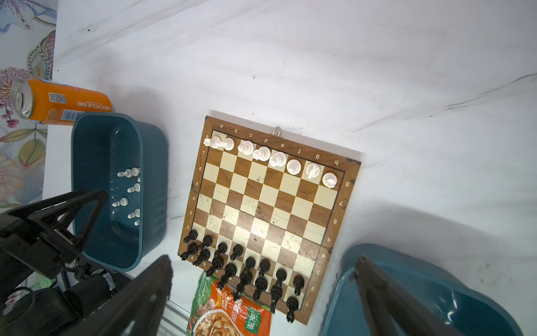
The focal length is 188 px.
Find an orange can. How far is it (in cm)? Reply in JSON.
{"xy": [62, 104], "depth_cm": 30.0}
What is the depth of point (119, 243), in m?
0.377
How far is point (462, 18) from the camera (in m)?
0.216
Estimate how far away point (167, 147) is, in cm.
34.9
